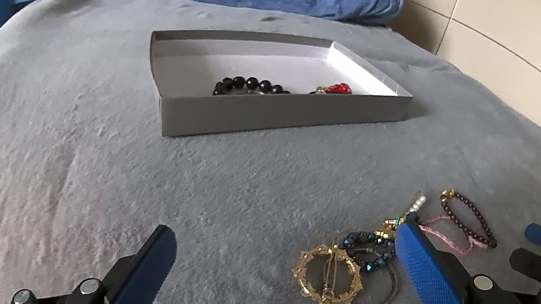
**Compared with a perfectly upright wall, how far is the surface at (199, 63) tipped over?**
about 87°

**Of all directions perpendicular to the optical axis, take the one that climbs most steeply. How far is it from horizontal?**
about 53°

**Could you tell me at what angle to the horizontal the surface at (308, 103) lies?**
about 88°

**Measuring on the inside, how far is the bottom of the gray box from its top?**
about 34 mm

